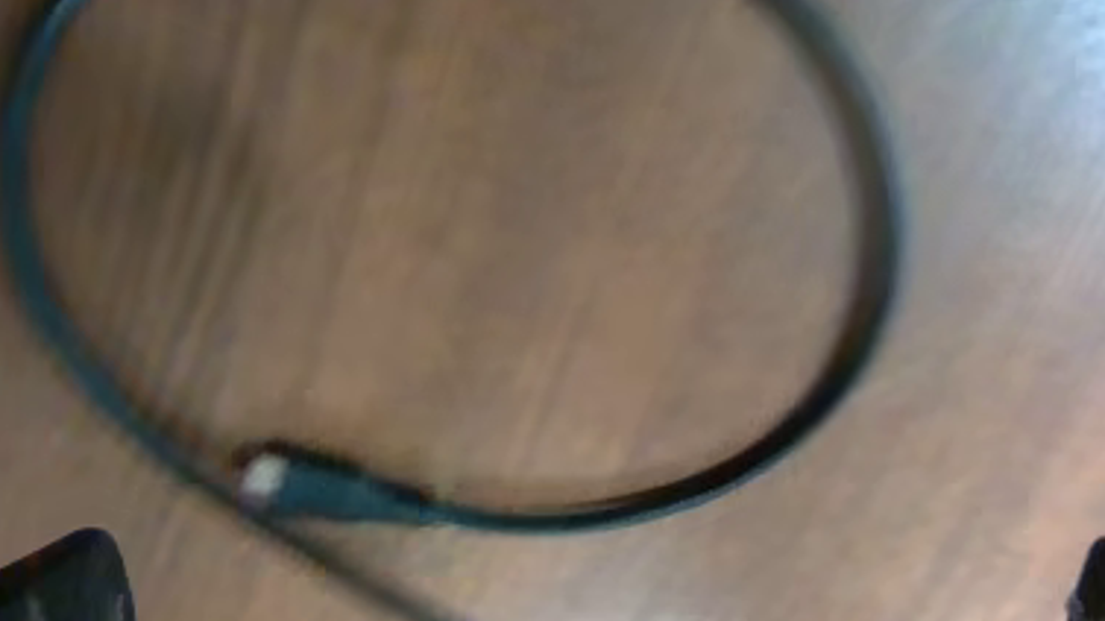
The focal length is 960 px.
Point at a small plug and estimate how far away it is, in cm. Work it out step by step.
Location: (303, 481)
Opposite edges: (240, 477), (410, 488)
Size in pixels = √((410 - 240)² + (488 - 477)²) = 170 px
Actual size ≈ 4.1 cm
Depth = focal length × actual size / size in pixels = 960 × 4.1 / 170 = 23.2 cm
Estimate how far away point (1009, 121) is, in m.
0.219
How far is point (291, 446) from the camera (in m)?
0.233
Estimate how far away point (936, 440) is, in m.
0.251
